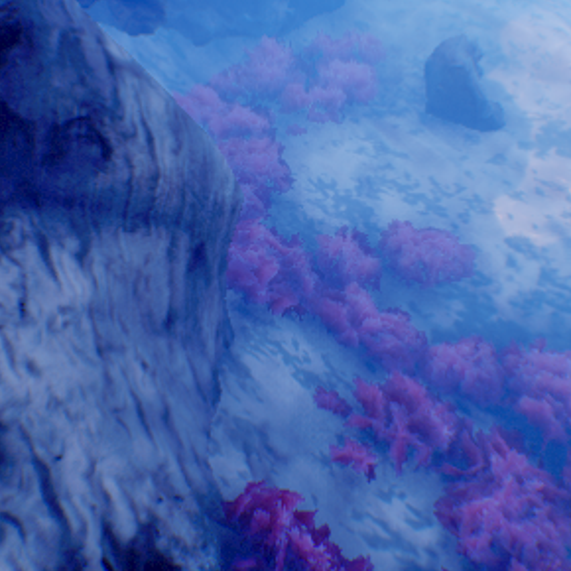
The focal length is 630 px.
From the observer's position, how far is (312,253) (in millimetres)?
10248

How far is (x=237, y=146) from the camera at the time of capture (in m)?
11.0

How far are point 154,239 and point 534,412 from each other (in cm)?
558

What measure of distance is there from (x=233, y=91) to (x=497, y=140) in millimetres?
5659

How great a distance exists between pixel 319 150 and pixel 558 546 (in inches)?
317

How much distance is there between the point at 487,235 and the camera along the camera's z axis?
11.2m

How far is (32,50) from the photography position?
12.4 feet

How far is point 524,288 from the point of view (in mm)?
10497

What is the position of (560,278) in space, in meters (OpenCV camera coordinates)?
(4.65, -0.17, 10.56)

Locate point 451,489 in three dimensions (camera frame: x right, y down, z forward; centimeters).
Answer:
(171, 202, 667)

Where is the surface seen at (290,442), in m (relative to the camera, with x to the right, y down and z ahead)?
(0.06, 1.48, 6.39)

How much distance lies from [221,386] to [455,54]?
9039mm

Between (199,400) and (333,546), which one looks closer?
(333,546)

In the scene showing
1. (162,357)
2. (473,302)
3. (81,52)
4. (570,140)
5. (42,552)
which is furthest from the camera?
(570,140)

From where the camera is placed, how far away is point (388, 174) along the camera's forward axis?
39.4ft

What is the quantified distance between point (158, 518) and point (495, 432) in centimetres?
431

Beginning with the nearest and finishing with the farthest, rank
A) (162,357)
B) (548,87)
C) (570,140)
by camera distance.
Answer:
1. (162,357)
2. (570,140)
3. (548,87)

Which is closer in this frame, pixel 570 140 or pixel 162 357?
pixel 162 357

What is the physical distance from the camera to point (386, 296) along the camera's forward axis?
10126 mm

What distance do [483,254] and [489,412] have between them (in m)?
3.37

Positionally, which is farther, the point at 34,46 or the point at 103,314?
the point at 103,314

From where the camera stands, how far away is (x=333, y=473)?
637cm

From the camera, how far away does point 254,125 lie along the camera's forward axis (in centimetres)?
1193
